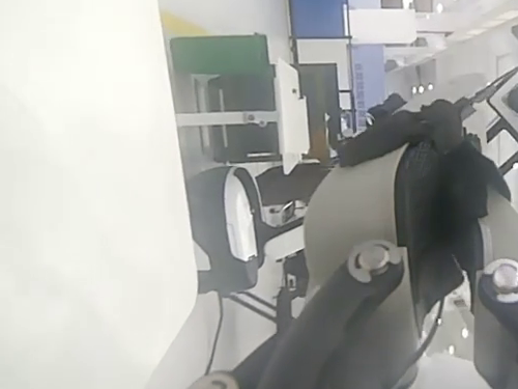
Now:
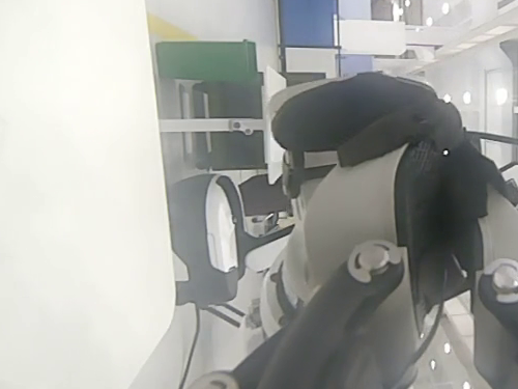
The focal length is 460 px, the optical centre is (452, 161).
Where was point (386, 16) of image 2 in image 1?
[396, 4]
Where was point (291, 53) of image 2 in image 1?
[302, 44]
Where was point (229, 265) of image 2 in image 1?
[249, 254]
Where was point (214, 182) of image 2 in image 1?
[232, 173]
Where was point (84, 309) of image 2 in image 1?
[113, 292]
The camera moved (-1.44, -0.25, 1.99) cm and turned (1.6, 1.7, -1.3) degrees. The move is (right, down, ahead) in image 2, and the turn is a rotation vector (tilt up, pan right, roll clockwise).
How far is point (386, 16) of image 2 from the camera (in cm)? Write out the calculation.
Same point in image 1: (396, 4)
Lens distortion: small
Without the rotation = (396, 4) rotated by (-1.6, -1.7, 1.3) degrees = (386, 16)
Shift in x = 386 − 386 = 0 px, too small to triangulate
Depth ≈ 617.5 cm
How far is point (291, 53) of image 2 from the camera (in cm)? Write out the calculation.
Same point in image 1: (302, 44)
Lens distortion: small
Without the rotation = (302, 44) rotated by (-1.6, -1.7, 1.3) degrees = (290, 53)
Shift in x = 290 − 291 = -1 px, too small to triangulate
Depth ≈ 555.8 cm
